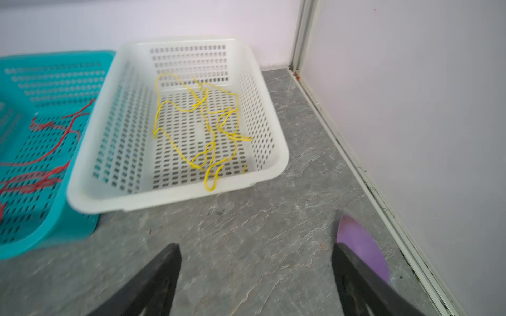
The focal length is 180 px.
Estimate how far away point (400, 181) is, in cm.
30.7
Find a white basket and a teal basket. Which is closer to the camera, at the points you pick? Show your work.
White basket: at (130, 172), depth ≈ 27.9 cm
Teal basket: at (50, 84), depth ≈ 36.1 cm
Comparison: 27.9 < 36.1
Answer: white basket
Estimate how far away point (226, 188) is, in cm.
20.9
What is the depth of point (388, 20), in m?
0.28
